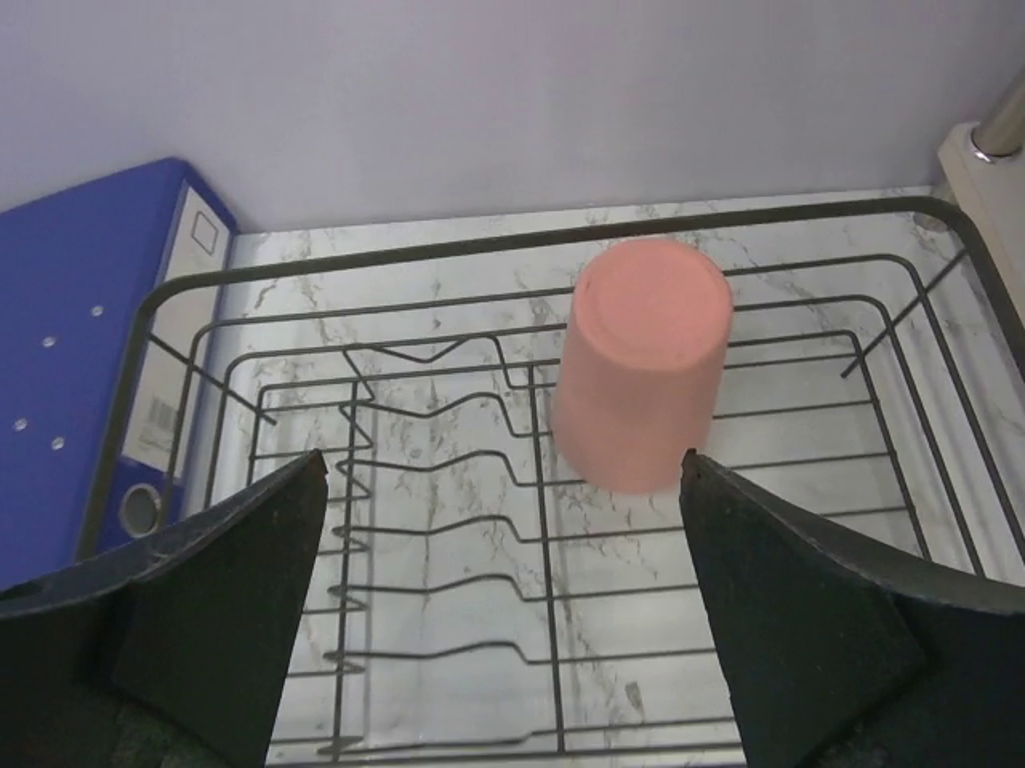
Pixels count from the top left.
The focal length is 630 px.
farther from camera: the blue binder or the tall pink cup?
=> the blue binder
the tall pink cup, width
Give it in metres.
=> 0.063 m
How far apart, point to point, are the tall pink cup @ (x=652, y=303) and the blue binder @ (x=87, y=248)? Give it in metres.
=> 0.364 m
